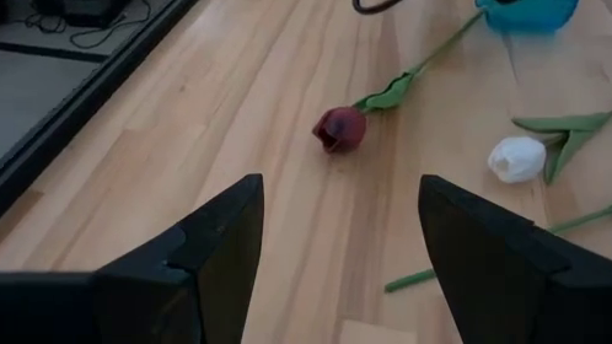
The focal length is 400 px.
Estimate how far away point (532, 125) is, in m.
0.335
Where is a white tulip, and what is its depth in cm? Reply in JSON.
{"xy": [516, 159], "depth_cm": 27.9}
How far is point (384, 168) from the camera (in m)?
0.313
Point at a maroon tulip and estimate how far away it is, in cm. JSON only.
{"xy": [338, 129], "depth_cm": 30.6}
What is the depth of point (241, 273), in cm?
8.1
